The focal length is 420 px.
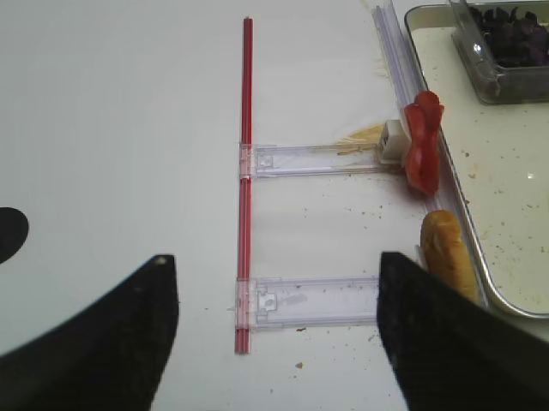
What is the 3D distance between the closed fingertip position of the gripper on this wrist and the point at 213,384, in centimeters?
21.9

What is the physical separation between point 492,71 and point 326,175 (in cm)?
19.3

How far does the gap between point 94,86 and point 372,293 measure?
0.371m

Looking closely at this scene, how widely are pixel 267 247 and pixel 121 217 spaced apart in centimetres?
13.6

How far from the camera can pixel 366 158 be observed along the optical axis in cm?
40.6

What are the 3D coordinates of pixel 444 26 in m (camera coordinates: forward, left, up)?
(0.508, -0.203, 0.192)

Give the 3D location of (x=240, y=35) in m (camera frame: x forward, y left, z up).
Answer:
(0.518, 0.043, 0.185)

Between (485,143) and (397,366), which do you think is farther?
(485,143)

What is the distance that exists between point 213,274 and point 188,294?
0.025m

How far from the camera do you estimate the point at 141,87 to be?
1.551 ft

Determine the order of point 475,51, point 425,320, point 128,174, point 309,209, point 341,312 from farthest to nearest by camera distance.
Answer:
point 475,51 → point 128,174 → point 309,209 → point 341,312 → point 425,320

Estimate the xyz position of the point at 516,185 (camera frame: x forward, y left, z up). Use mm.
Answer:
(382, -217, 1)

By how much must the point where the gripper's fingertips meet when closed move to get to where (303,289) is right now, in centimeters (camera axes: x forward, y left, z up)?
(21.7, -2.1, -5.6)

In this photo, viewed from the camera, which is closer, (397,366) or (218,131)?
(397,366)

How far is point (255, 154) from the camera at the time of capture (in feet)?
1.362

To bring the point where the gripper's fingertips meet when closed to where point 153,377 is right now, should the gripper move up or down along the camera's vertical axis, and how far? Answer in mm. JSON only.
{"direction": "down", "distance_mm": 17}

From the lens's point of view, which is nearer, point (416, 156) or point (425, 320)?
point (425, 320)

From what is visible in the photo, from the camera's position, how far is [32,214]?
1.266 feet

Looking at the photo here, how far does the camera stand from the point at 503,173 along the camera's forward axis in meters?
0.389

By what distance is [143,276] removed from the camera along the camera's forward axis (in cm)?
10.1

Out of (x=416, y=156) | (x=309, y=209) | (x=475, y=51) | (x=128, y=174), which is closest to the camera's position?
(x=416, y=156)

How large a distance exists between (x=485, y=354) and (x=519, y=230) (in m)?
0.337

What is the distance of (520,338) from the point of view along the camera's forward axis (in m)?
0.073

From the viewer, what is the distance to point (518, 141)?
0.409 metres

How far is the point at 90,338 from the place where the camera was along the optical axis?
7.5 cm

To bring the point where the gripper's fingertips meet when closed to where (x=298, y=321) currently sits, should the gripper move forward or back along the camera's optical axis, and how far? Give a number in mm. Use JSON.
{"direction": "forward", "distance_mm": 203}

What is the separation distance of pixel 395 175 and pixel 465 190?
62 millimetres
